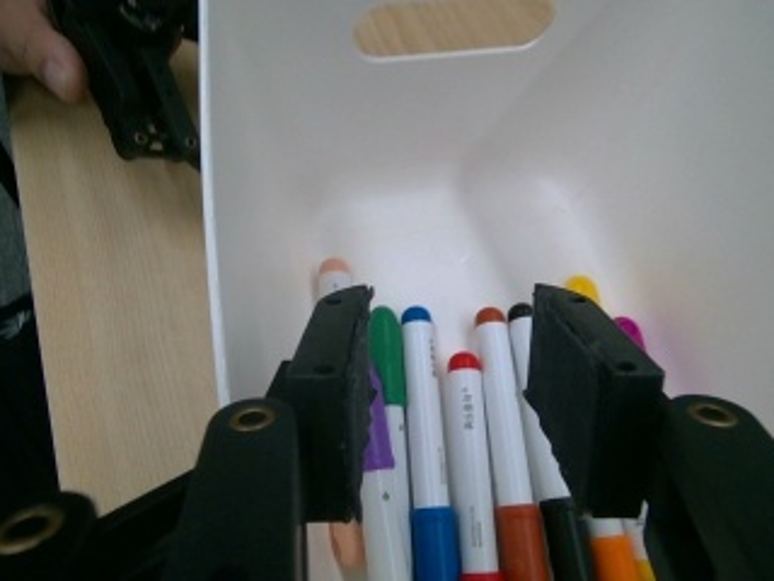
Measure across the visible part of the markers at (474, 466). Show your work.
True span ≈ 1.7 cm
Edges: (448, 469), (489, 465)
Span in pixels = √((489 - 448)² + (469 - 465)²) = 41 px
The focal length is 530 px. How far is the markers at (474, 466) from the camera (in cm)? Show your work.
Distance = focal length · true span / span in pixels = 530 · 1.7 / 41 = 22.0 cm
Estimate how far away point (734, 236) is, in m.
0.20
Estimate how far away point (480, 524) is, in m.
0.20
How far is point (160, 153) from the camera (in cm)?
24.0
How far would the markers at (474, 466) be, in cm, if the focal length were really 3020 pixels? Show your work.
Distance = focal length · true span / span in pixels = 3020 · 1.7 / 41 = 125.2 cm
